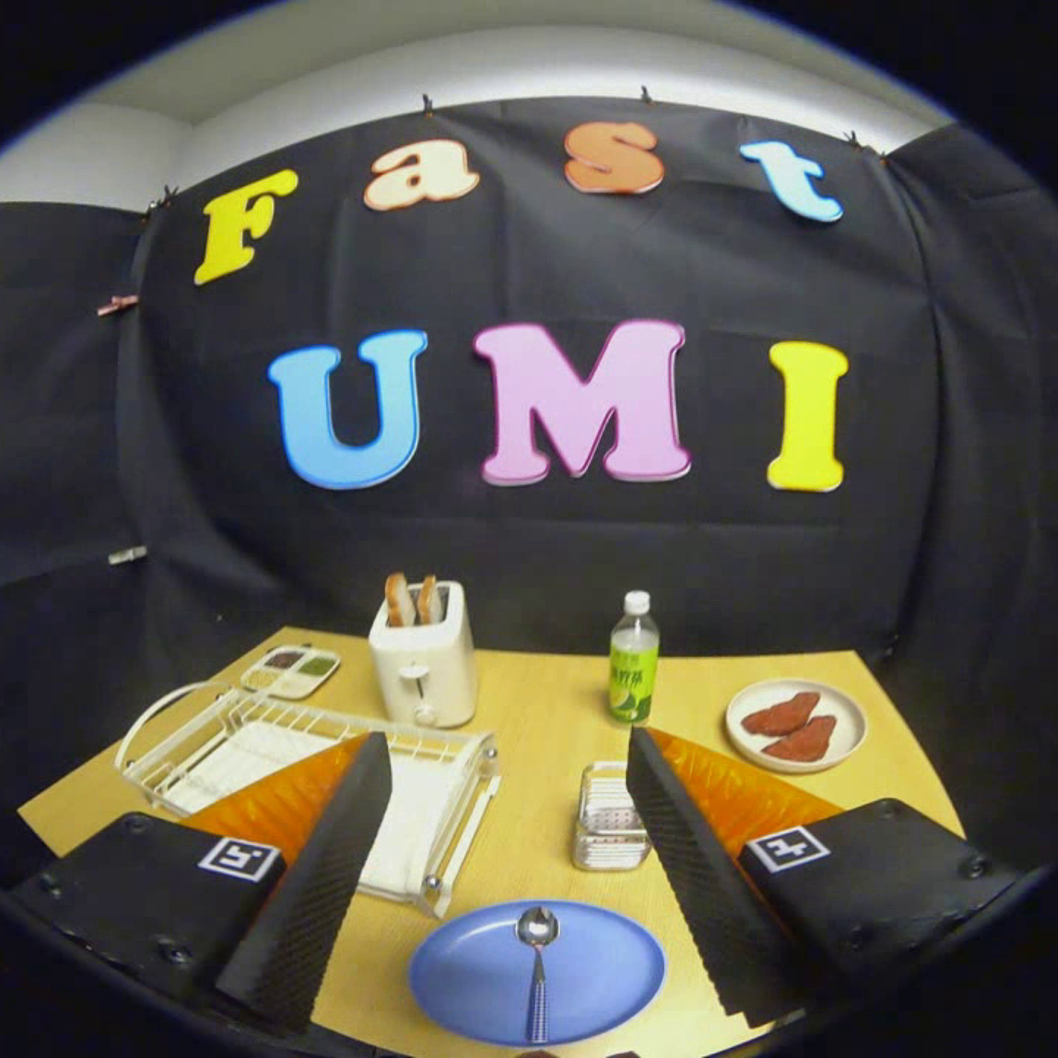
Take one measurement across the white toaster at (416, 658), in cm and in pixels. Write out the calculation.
Real size: about 12.4 cm
Edges: (375, 666), (473, 649)
Size in the image = sqrt((473 - 375)^2 + (666 - 649)^2) = 99 px
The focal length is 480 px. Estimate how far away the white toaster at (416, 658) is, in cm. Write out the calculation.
Distance from the camera = focal length * real size / size in the image = 480 * 12.4 / 99 = 60.1 cm
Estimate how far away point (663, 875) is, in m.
0.33
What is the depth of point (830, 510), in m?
0.72
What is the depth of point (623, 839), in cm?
33.3
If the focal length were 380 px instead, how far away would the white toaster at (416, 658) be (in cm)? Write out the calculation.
Distance from the camera = focal length * real size / size in the image = 380 * 12.4 / 99 = 47.6 cm
